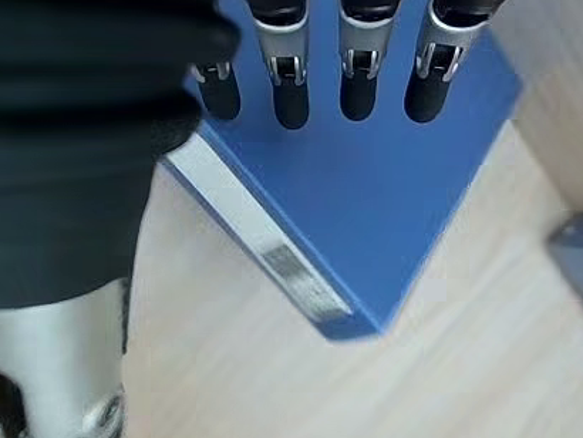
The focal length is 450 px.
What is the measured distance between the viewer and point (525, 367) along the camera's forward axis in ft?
1.335

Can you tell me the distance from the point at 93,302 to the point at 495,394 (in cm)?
41.3

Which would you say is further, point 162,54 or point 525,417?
point 525,417

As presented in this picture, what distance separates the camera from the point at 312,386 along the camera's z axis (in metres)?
0.346

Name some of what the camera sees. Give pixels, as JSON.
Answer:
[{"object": "blue folder", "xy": [401, 204]}, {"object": "pale wooden shelf", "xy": [246, 430]}]

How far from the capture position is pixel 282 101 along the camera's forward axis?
16.6 cm

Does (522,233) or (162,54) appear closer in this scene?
(162,54)

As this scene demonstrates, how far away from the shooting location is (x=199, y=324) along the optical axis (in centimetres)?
31.2

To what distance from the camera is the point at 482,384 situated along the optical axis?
396 mm

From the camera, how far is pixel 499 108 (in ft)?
1.012

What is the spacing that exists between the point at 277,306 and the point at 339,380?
0.080 meters

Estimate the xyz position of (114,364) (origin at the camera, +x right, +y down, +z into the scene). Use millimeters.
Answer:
(-35, 28, 86)

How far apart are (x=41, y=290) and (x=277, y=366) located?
0.289 meters

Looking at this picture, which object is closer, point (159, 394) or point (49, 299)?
point (49, 299)

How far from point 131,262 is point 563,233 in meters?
0.399

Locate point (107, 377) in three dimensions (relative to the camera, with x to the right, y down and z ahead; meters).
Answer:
(-0.035, 0.030, 0.085)

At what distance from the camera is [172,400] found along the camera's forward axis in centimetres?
31.1

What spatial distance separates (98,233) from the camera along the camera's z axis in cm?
6.4
